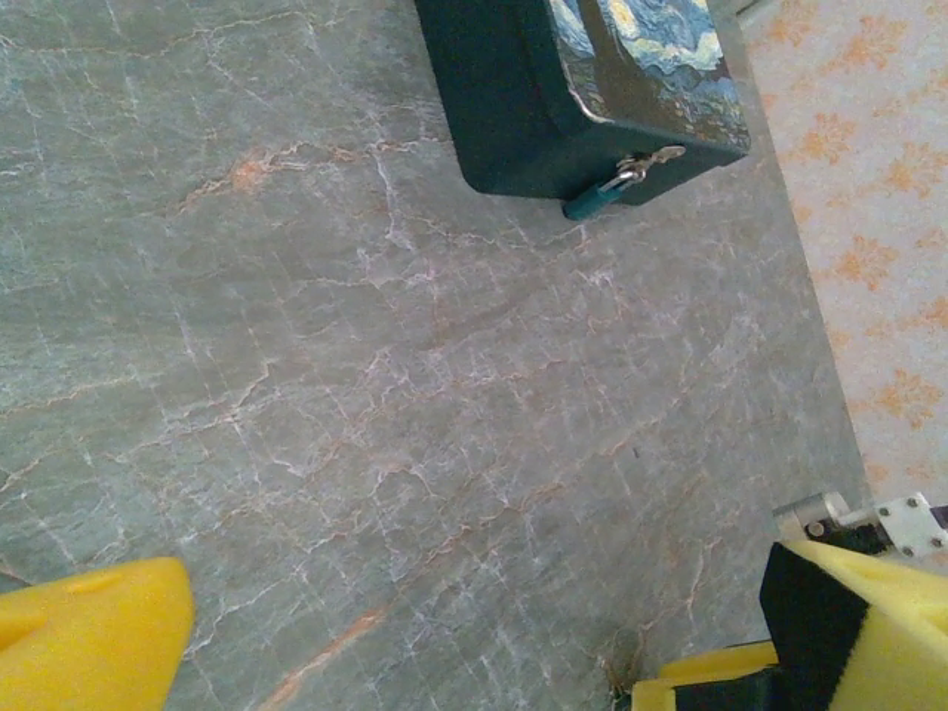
**Question:** What left-right and up-down translation of the end effector aligns it with the painted tin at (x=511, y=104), leaving depth alone in cm?
**Answer:** 1.5 to the right and 6.1 up

**Question:** How far is the small silver shackle from the end effector fingertips in cm?
**Answer:** 26.6

**Question:** fingertips to the padlock, forward component along the approach axis only in cm?
**Answer:** 25.8

**Question:** Does the end effector have to travel left to line up with the padlock? (Y/N)
**Answer:** N.

**Question:** What up/down adjustment of the end effector, in its own frame, centers it on the padlock in cm?
**Answer:** 1.1 up

